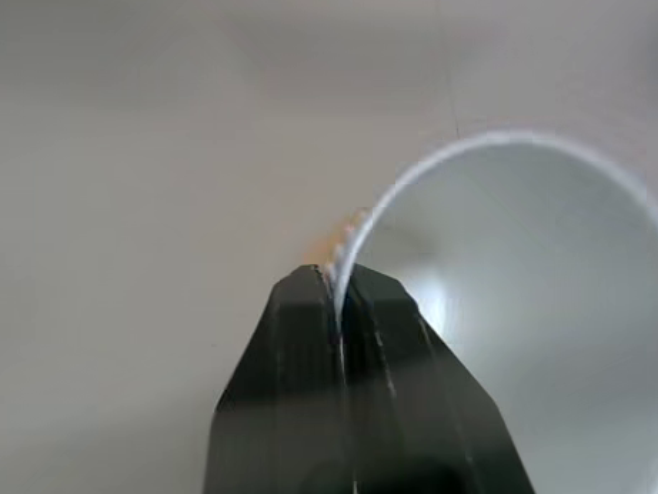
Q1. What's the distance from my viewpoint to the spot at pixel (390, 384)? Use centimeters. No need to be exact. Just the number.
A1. 7

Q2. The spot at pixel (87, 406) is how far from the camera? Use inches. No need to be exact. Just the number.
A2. 6

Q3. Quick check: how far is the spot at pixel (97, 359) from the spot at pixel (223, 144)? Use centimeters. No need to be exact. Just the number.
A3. 7

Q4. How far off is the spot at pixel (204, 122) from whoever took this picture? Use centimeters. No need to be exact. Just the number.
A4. 17

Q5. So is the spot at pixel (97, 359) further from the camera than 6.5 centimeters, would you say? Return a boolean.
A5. True

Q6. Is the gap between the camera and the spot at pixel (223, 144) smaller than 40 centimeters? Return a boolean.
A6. True

